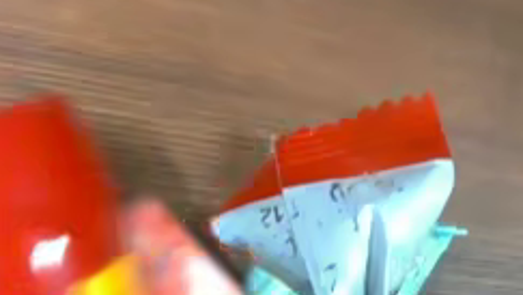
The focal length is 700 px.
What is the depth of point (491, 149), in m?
0.327
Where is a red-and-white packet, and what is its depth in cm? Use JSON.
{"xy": [336, 212], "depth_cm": 8.9}
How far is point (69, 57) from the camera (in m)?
0.257
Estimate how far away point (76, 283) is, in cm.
17.8
